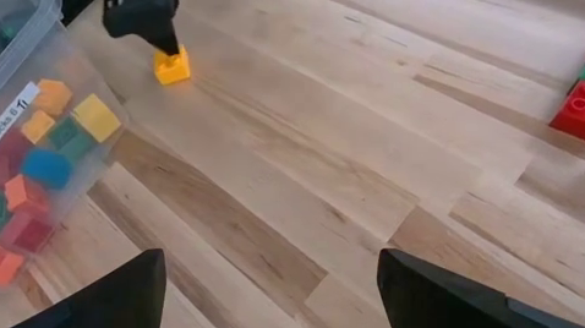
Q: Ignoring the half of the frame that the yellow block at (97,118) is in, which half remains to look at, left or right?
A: right
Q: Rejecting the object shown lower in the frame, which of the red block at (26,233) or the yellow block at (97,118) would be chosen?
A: the yellow block
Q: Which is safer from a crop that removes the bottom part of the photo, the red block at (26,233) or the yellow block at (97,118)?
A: the yellow block
